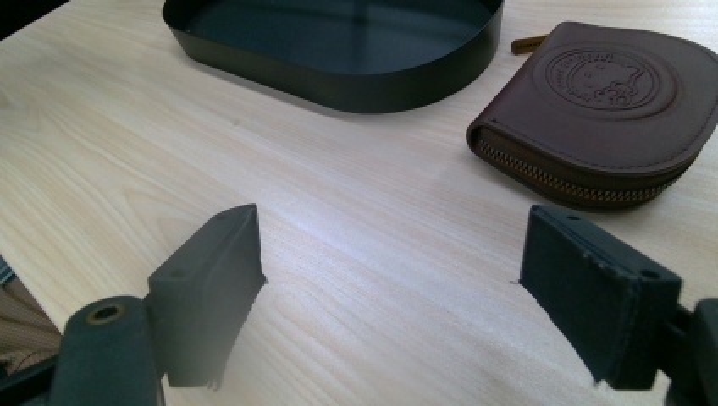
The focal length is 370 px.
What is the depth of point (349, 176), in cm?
20.3
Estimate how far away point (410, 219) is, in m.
0.181
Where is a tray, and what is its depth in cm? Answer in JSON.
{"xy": [339, 51], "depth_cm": 27.4}
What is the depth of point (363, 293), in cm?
16.3
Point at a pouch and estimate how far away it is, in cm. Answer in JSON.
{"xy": [598, 115], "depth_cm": 16.2}
